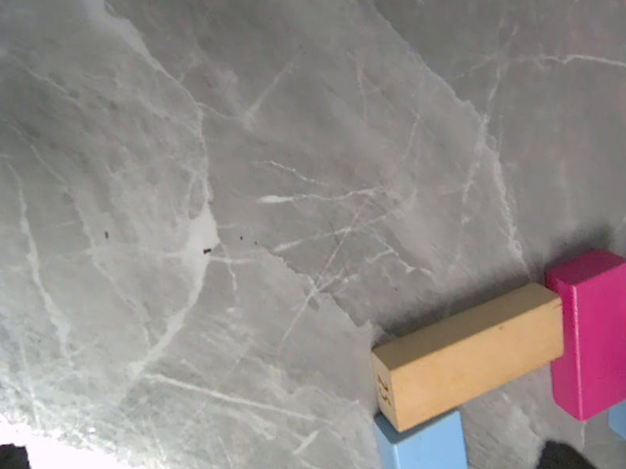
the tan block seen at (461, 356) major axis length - 7.8 centimetres
